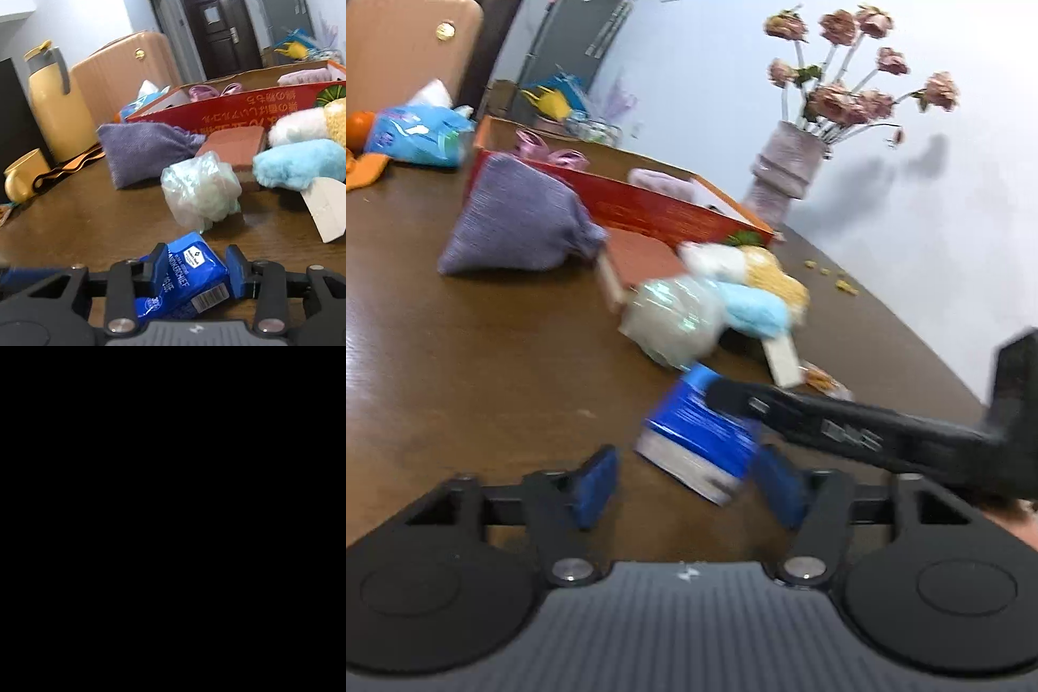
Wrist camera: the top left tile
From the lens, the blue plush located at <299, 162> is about 170 mm away.
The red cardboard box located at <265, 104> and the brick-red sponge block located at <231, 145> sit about 72 mm from each other.
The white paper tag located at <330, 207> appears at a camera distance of 144 mm.
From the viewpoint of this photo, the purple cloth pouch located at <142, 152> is 299 mm away.
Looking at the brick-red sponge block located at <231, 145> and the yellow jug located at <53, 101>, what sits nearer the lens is the brick-red sponge block.
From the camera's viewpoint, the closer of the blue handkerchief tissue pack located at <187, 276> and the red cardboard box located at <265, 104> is the blue handkerchief tissue pack.
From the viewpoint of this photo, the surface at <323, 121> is 215 mm away.
